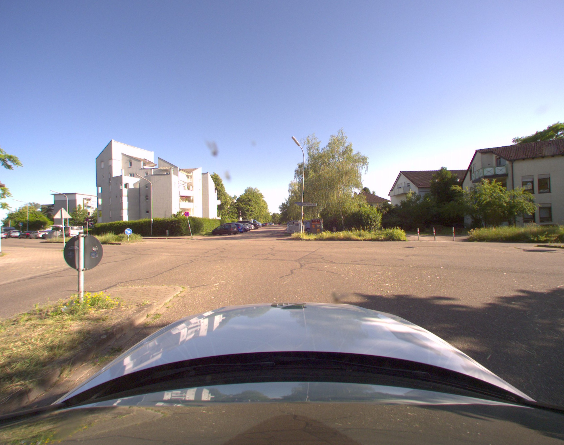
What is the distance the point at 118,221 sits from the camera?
44.7 m

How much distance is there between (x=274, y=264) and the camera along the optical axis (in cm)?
776

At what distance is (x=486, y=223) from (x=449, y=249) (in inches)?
622

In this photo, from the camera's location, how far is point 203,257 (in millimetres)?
10161

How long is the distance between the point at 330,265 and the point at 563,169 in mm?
28256

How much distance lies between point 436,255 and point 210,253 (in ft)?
34.7

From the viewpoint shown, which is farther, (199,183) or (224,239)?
(199,183)

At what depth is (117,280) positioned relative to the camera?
6265 millimetres

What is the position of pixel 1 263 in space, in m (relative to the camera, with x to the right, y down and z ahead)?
(-12.85, 1.86, 10.05)

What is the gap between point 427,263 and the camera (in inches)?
287

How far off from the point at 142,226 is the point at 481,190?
43.1 m

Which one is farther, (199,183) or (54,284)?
(199,183)

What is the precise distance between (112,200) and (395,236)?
53520 mm

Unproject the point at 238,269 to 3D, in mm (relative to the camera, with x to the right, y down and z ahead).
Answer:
(-1444, 1553, 7184)

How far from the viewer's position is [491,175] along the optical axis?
863 inches

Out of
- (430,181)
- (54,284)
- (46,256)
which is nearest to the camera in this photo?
(54,284)

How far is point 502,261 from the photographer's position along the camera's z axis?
721 cm

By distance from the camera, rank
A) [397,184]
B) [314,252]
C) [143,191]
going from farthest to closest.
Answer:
[143,191]
[397,184]
[314,252]

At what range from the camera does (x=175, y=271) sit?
7.00m

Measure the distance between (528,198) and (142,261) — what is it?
28768mm

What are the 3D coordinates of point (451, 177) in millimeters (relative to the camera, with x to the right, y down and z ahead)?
(25904, -6783, 32403)

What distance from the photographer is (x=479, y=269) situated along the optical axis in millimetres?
6263

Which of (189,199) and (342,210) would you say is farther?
(189,199)
